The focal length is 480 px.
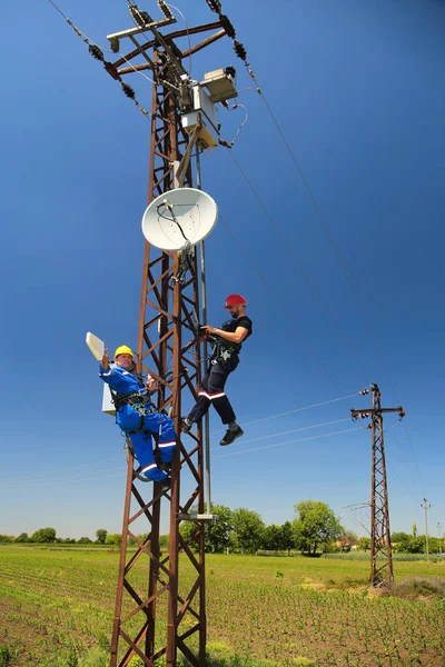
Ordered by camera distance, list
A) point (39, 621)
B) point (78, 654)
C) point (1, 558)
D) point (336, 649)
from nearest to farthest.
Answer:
point (78, 654) < point (336, 649) < point (39, 621) < point (1, 558)

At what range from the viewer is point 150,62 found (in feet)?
29.5

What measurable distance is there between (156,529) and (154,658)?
192cm

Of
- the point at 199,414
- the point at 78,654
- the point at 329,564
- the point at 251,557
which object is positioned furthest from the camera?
the point at 251,557

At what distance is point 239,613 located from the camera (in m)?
19.5

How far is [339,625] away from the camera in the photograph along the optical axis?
16453mm

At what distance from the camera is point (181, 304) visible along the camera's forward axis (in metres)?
7.82

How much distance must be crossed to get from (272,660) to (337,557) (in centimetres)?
7459

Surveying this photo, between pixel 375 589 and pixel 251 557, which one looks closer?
pixel 375 589

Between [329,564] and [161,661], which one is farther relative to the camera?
[329,564]

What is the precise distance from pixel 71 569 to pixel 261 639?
94.1 feet

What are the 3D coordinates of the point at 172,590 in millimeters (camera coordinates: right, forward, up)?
(-673, 6473, -3502)

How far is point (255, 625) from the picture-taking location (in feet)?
55.1

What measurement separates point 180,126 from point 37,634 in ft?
48.0

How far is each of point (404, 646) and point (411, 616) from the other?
450cm

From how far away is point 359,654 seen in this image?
1277 cm

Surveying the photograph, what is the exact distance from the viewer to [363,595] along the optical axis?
23297 millimetres

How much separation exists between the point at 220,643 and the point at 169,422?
9323mm

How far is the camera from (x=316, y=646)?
13688mm

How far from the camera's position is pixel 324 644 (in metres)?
14.0

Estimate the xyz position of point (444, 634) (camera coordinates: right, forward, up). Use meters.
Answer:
(6.73, 14.44, -9.13)

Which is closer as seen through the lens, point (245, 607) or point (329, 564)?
point (245, 607)

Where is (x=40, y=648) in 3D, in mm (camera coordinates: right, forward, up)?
(-4713, 12336, -8173)
